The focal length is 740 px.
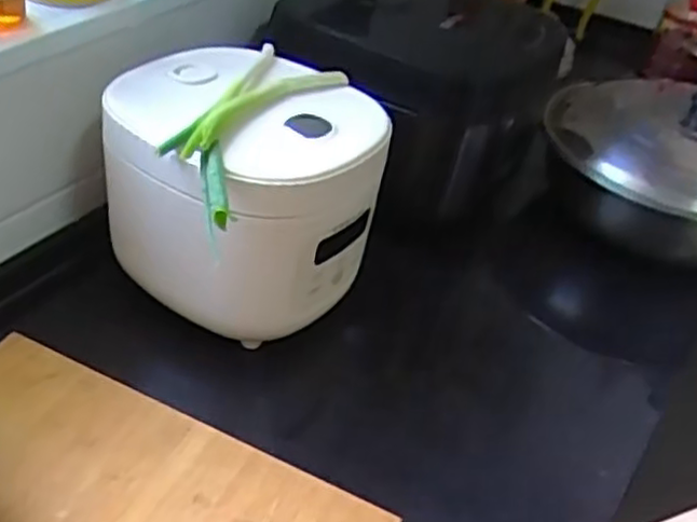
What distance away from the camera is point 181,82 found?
65.8 cm

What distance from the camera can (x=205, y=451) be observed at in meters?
0.57

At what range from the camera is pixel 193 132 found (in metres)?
0.56

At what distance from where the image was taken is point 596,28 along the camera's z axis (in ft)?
4.41

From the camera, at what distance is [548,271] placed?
973 millimetres

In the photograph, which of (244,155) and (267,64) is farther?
(267,64)

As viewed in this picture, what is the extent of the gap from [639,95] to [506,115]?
27.0 centimetres

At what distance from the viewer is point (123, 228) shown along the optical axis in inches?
26.26

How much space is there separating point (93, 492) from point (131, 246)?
0.24m

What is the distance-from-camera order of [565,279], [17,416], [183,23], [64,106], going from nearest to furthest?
[17,416]
[64,106]
[183,23]
[565,279]

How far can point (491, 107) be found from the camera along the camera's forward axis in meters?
0.79

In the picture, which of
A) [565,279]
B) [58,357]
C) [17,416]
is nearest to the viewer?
[17,416]

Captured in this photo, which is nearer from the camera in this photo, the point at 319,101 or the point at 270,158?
the point at 270,158

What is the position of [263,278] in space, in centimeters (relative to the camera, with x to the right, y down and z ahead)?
(-7.3, 1.6, 62.6)

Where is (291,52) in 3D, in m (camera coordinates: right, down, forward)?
(-0.058, -0.194, 0.731)

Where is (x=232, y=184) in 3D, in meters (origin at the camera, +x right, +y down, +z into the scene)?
(-0.088, -0.056, 0.558)

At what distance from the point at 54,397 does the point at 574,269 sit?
0.65 metres

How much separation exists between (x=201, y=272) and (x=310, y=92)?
184 millimetres

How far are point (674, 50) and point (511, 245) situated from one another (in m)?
0.45

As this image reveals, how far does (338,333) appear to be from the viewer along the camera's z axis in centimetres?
93.3

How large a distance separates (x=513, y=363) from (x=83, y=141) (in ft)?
1.98

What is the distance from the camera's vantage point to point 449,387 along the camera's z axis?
985 millimetres

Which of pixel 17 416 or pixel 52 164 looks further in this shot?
pixel 52 164
